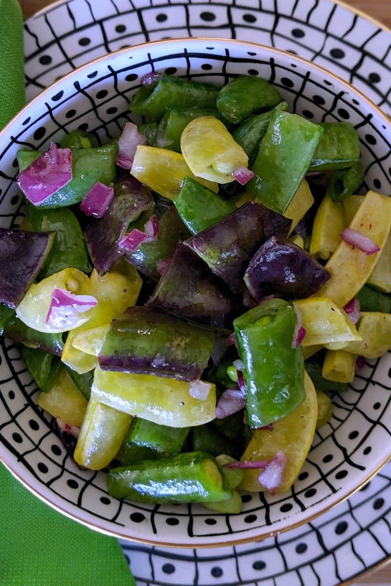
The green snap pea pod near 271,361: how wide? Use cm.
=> About 1.8 cm.
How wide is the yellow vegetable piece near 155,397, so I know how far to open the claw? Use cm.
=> About 1.4 cm.
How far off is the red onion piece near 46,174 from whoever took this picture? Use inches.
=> About 9.8 in.
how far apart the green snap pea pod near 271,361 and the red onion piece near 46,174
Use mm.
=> About 91 mm.
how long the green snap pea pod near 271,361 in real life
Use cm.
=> About 3.5 cm.
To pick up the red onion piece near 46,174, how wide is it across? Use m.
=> About 0.012 m.
